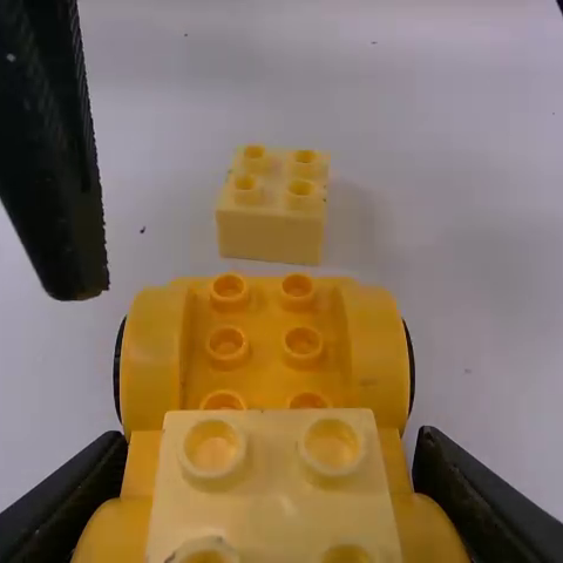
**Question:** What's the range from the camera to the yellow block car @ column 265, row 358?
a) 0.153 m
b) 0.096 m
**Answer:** b

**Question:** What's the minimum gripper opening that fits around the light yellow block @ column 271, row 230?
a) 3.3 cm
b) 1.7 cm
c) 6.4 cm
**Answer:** a

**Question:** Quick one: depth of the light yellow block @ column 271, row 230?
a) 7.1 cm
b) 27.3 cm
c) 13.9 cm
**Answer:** c

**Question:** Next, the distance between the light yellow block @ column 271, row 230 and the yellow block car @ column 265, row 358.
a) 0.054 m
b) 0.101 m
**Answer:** a

